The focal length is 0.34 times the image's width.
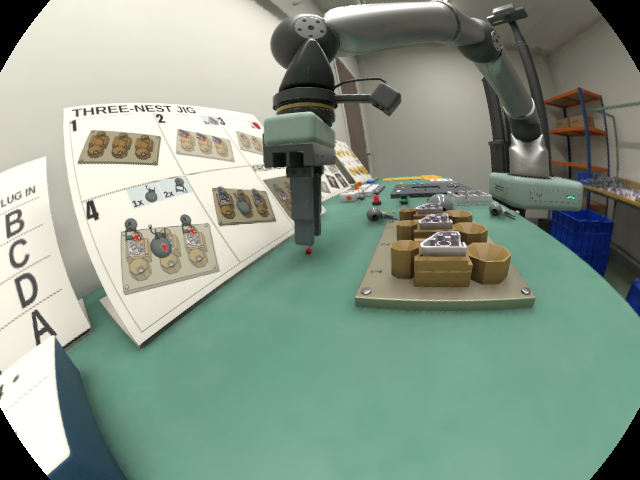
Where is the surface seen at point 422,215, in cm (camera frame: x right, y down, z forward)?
(12.2, -2.9, 23.9)

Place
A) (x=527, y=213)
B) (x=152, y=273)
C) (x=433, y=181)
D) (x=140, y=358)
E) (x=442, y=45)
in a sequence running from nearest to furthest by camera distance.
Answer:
(x=140, y=358)
(x=152, y=273)
(x=433, y=181)
(x=442, y=45)
(x=527, y=213)

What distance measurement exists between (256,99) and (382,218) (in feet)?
2.130

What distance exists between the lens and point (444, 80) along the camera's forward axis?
200.7 cm

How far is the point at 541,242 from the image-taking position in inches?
6.57

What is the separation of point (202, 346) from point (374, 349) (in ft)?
0.370

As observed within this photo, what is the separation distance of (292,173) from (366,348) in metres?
0.166

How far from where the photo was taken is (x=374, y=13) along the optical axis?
144 mm

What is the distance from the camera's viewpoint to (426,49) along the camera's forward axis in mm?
1904

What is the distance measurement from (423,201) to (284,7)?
1.358 meters

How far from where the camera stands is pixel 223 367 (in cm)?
10.4

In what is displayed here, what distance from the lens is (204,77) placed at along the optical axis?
43.7 centimetres

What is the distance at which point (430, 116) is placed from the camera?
2.293 meters

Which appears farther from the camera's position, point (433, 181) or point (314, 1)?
point (314, 1)

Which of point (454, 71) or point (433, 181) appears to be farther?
point (454, 71)

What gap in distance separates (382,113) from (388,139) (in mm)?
380

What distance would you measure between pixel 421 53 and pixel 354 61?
37.96 inches

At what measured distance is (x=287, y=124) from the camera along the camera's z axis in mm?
162

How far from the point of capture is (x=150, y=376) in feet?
0.296

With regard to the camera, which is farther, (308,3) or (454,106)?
(454,106)

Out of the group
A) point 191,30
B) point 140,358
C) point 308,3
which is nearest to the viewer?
point 140,358

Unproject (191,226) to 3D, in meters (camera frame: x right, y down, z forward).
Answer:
(-0.137, -0.014, 0.204)

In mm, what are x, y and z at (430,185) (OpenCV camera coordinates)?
(364, -179, 638)
